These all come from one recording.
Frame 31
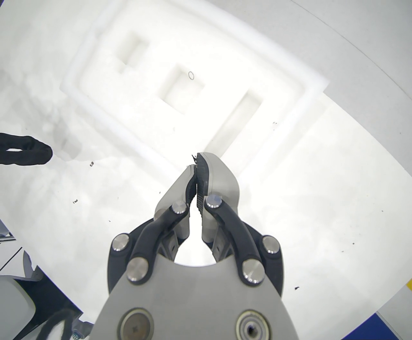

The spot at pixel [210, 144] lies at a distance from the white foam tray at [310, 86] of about 135 mm.
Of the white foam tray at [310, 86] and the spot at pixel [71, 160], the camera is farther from the spot at pixel [71, 160].
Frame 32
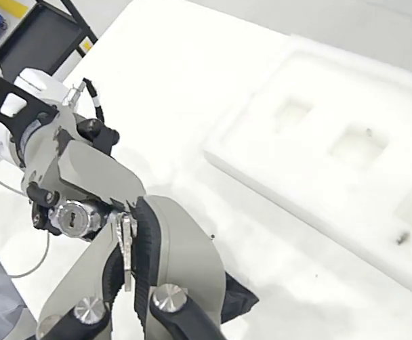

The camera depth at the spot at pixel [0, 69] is 1211 mm.
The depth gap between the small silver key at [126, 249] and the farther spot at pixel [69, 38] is 1001 mm.
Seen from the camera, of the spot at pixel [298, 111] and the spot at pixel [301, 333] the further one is the spot at pixel [298, 111].
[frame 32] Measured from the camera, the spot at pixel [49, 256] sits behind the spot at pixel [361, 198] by 107 mm.
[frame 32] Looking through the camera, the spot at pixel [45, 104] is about 269 mm away.
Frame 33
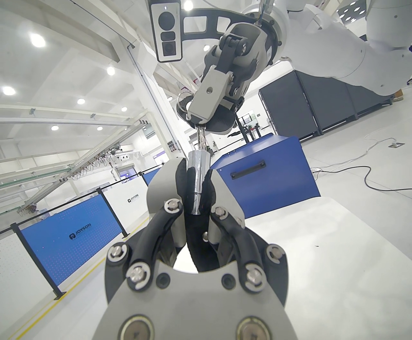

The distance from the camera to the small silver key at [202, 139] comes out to 138 mm.
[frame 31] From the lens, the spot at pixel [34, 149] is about 218 mm away.
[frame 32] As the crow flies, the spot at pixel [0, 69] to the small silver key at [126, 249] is 1426 mm.
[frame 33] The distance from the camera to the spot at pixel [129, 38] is 3829 mm.
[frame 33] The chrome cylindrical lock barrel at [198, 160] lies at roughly 121 mm from the camera.
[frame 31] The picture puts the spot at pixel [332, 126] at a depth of 198 mm.
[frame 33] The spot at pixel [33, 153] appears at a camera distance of 4663 mm.
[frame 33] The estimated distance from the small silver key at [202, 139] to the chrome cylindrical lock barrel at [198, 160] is 27 mm.
